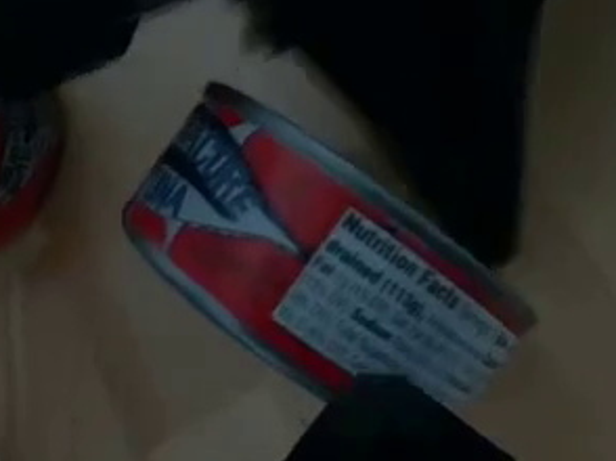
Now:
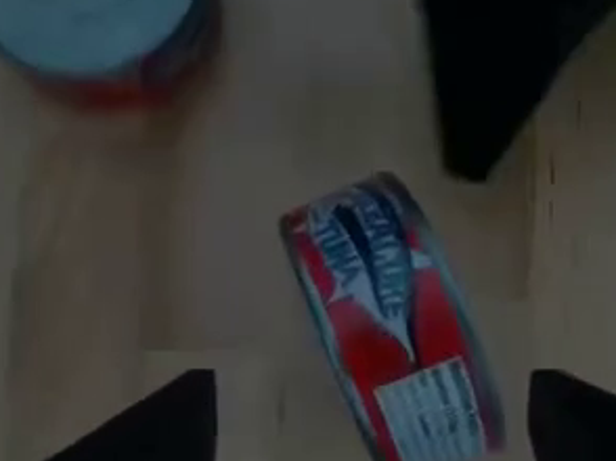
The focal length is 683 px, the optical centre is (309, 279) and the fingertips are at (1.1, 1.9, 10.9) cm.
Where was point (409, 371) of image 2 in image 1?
[300, 266]
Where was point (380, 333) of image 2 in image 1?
[237, 242]
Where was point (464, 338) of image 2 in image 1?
[348, 189]
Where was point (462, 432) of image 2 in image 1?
[434, 309]
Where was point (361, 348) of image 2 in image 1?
[223, 274]
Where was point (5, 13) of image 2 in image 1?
out of view
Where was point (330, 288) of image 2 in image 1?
[163, 233]
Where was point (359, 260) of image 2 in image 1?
[182, 181]
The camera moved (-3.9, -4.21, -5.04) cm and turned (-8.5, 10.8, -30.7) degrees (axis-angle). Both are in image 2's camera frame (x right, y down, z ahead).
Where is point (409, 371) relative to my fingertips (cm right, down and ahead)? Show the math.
Match in image 1: (300, 266)
Lens distortion: small
Corrected for the turn = (300, 266) rotated by (8.5, -10.8, 30.7) degrees = (210, 130)
Disparity in y = 130 - 371 = -241 px
Pixels from centre = 130 - 279 = -149 px
Depth = (focal length * move down - pixels from centre * move ahead) / disparity = (683 * (-4.21) - (-149) * (-5.04)) / (-241) = (-2875.43 - 750.96) / (-241) = -3626.39 / (-241) = 15.0 cm
Right of the camera = (x - centre x) * depth / focal length = (409 - 309) * 15.0 / 683 = 2.2 cm
Down from the camera = (y - centre y) * depth / focal length = (371 - 279) * 15.0 / 683 = 2.0 cm
From the fingertips = (right, down, depth) - fingertips = (2.2, 2.0, 15.0) - (1.1, 1.9, 10.9) = (1.1, 0.1, 4.1) cm
Would closing now pinch that exact spot? no
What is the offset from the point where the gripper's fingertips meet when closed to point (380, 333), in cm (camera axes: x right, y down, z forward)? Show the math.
Match in image 1: (237, 242)
Lens distortion: small
Corrected for the turn = (237, 242) rotated by (8.5, -10.8, 30.7) degrees = (164, 71)
Disparity in y = 71 - 333 = -262 px
Pixels from centre = 71 - 279 = -208 px
Depth = (focal length * move down - pixels from centre * move ahead) / disparity = (683 * (-4.21) - (-208) * (-5.04)) / (-262) = (-2875.43 - 1048.32) / (-262) = -3923.75 / (-262) = 15.0 cm
Right of the camera = (x - centre x) * depth / focal length = (380 - 309) * 15.0 / 683 = 1.6 cm
Down from the camera = (y - centre y) * depth / focal length = (333 - 279) * 15.0 / 683 = 1.2 cm
From the fingertips = (right, down, depth) - fingertips = (1.6, 1.2, 15.0) - (1.1, 1.9, 10.9) = (0.5, -0.7, 4.1) cm
Would closing now pinch that exact spot? no
